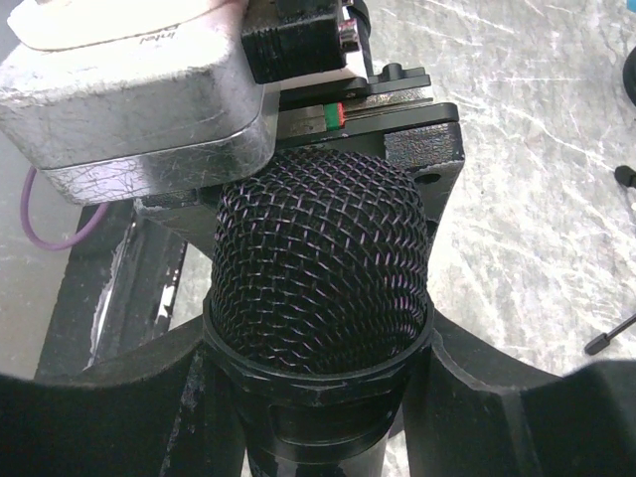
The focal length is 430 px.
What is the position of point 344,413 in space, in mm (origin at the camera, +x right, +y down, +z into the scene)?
(6, 37, 90)

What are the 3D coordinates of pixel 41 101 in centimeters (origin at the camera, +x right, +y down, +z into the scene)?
(-4.3, -2.1, 7.0)

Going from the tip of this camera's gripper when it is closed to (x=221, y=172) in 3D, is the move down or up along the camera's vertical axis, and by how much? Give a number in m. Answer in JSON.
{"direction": "up", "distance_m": 0.030}

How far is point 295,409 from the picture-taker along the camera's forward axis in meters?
0.09

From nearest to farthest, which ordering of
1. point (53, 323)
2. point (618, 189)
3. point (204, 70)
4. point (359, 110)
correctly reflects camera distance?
point (204, 70), point (359, 110), point (618, 189), point (53, 323)

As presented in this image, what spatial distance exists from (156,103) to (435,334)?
7.1 centimetres

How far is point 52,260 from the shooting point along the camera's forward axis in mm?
457

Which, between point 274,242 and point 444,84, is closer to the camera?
point 274,242

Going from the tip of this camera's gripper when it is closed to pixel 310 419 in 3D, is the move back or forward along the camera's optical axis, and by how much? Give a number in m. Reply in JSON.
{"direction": "back", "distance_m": 0.059}

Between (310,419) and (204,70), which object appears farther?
(310,419)

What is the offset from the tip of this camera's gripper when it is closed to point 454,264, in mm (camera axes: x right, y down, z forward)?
(126, 7, 251)

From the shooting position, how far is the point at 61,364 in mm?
425

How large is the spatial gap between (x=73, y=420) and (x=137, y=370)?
24 mm

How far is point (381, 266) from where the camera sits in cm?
8.3

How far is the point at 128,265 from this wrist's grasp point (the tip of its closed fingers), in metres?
0.35

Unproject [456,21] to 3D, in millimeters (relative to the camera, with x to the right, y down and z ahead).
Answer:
(156, -244, 471)

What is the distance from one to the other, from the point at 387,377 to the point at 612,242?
39.6 cm

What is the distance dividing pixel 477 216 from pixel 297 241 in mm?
366

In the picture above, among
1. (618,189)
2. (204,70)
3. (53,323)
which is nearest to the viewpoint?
(204,70)

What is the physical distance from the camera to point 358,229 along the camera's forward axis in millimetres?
81

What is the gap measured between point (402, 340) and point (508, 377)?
1.09 inches

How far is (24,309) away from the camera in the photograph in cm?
44.6

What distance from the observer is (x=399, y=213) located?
0.09m

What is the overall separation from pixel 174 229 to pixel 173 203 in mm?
19

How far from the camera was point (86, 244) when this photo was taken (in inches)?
17.95

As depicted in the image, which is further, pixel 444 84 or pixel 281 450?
pixel 444 84

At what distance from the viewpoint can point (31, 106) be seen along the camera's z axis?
7.1 centimetres
